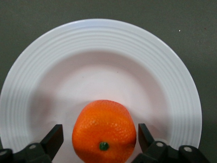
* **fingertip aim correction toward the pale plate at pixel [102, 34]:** 0 cm to the right; 12 cm up
